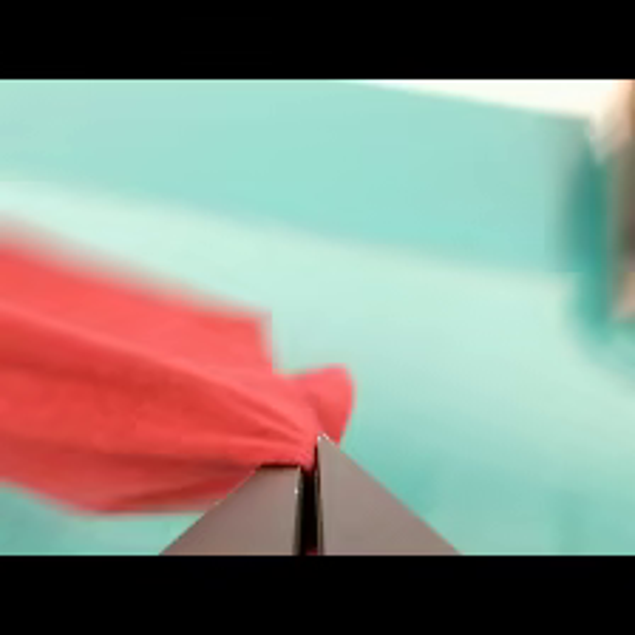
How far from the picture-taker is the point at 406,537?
4.37 inches
